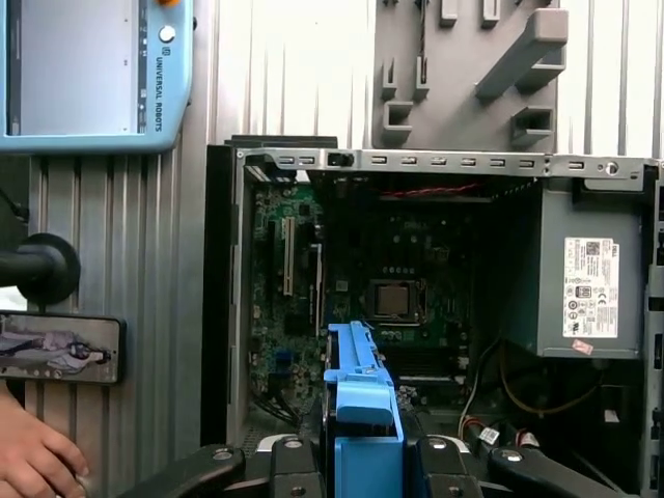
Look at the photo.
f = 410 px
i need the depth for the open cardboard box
This image doesn't seem to have an open cardboard box in it.
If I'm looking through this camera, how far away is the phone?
467 mm
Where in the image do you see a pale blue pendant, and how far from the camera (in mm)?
(94, 72), 448 mm
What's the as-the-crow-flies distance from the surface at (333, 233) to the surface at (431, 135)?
158 mm
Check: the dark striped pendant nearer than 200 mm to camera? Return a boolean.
This image doesn't seem to have a dark striped pendant in it.
